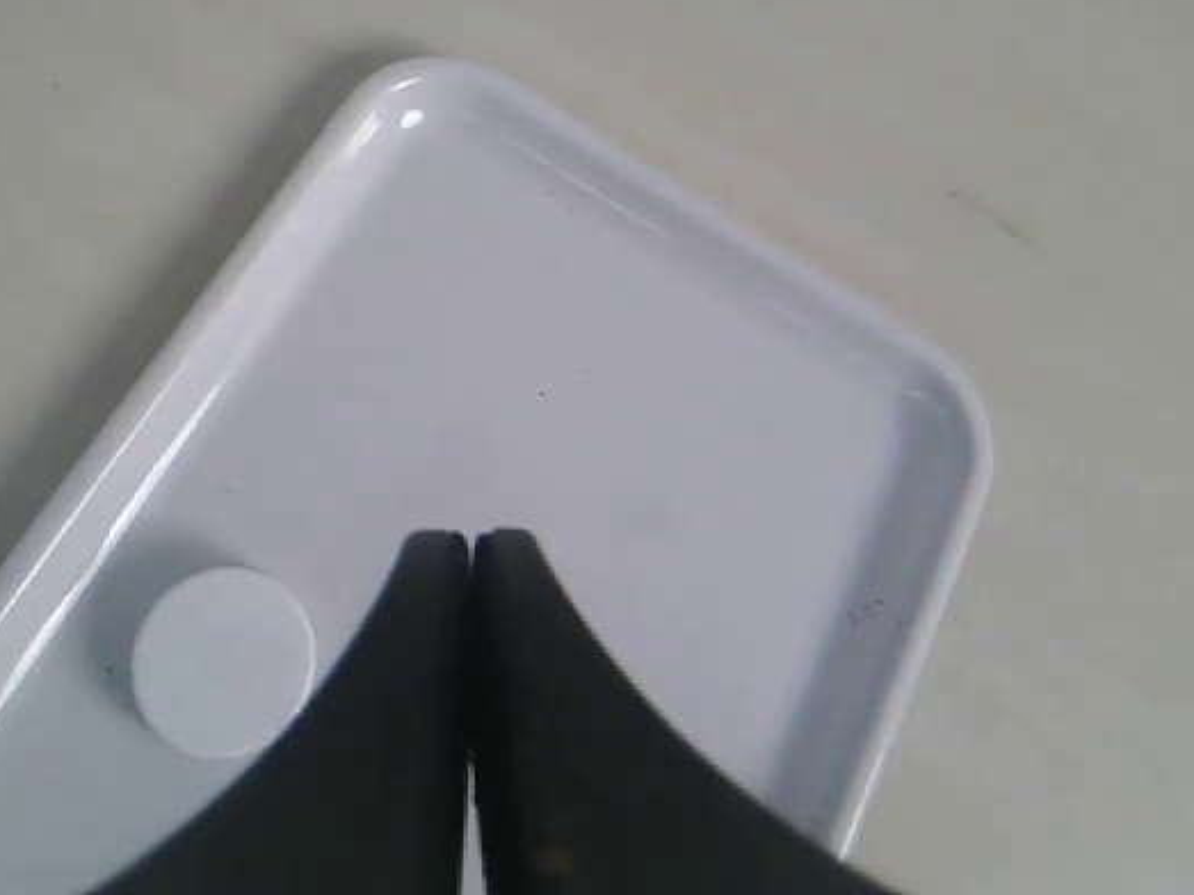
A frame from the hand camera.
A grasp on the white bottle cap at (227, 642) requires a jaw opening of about 3.9cm.
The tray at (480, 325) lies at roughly 29.1cm from the camera.
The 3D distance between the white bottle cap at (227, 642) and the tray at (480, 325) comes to 9.9cm.
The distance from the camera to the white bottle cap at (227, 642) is 25.0cm.
